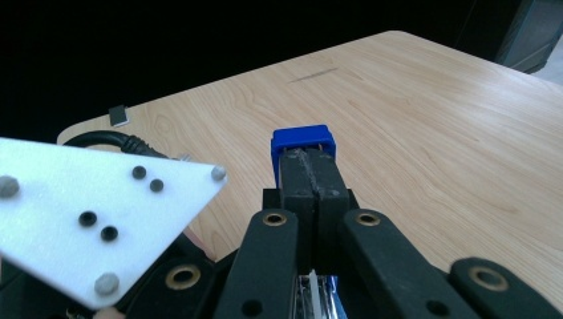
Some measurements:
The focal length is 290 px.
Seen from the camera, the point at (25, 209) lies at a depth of 7 cm.
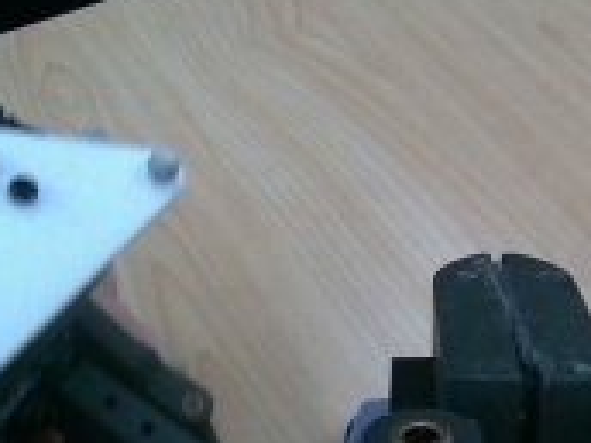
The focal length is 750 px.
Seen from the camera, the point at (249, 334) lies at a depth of 27 cm.
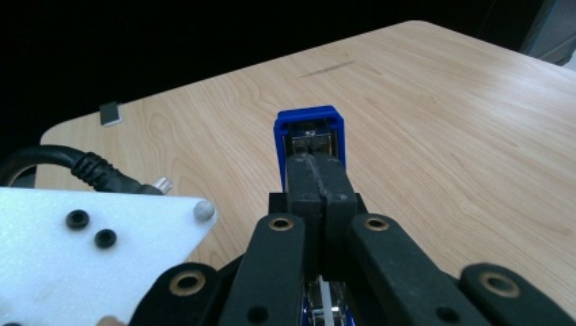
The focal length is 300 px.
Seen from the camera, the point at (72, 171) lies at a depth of 8 cm.
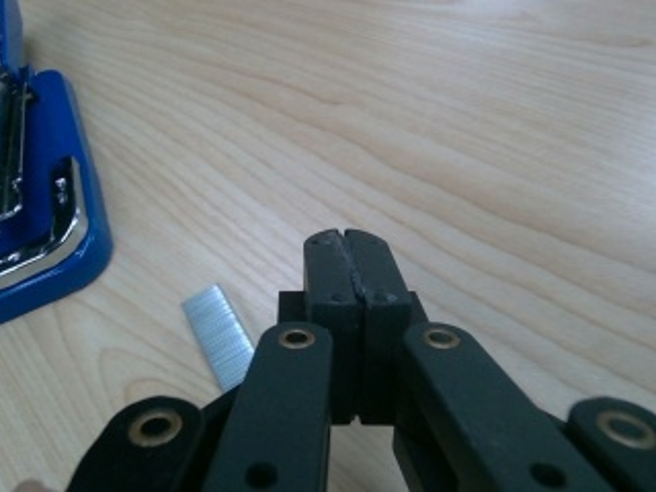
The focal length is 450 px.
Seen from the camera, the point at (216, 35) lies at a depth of 23 cm.
